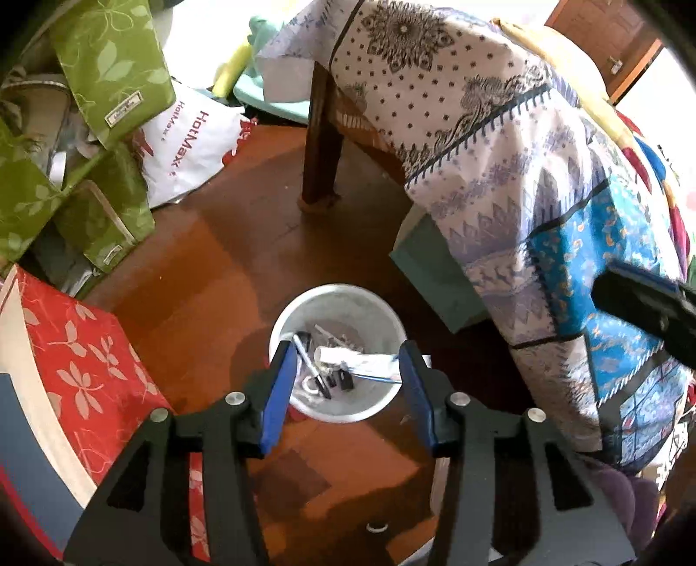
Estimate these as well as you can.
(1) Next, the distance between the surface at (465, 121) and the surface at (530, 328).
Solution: 22.1 centimeters
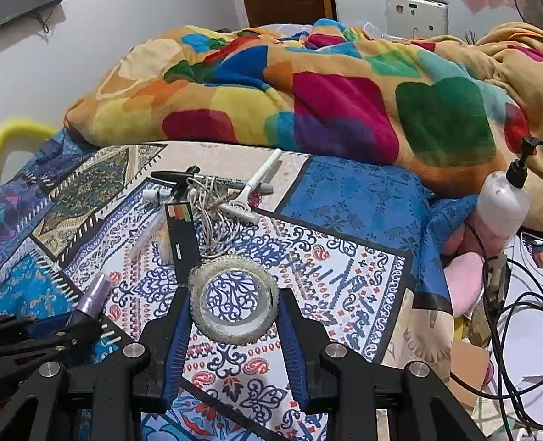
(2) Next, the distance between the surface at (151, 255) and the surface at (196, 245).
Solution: 6.0 centimeters
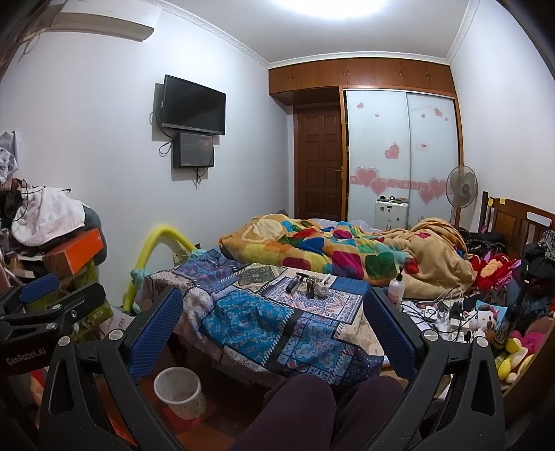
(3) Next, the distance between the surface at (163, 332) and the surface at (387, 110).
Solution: 281.9 centimeters
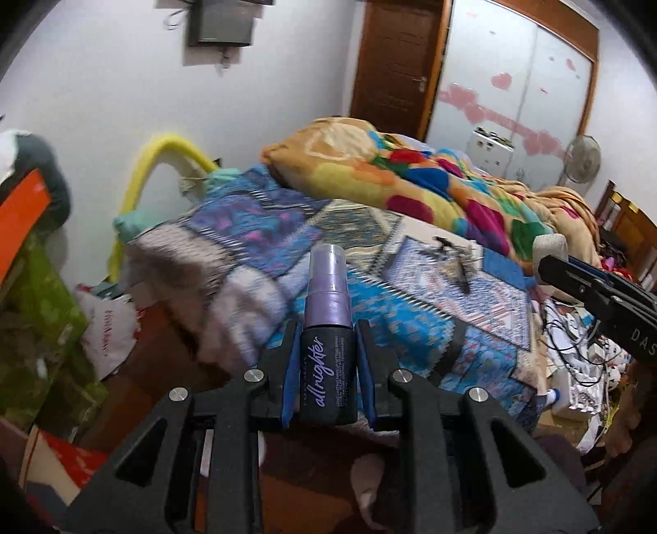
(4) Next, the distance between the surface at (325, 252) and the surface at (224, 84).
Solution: 143.9 centimeters
